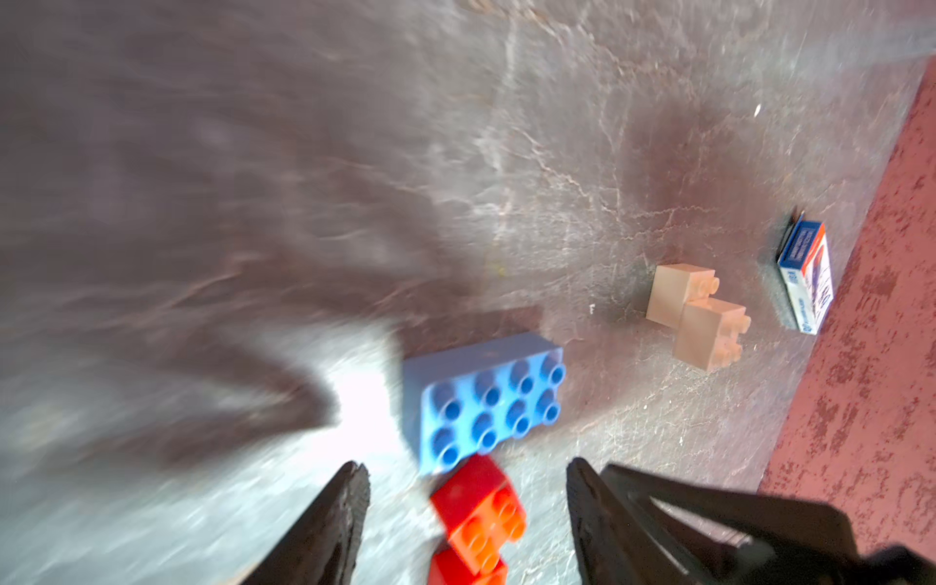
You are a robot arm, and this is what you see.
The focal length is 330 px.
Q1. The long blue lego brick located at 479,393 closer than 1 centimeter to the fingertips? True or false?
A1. False.

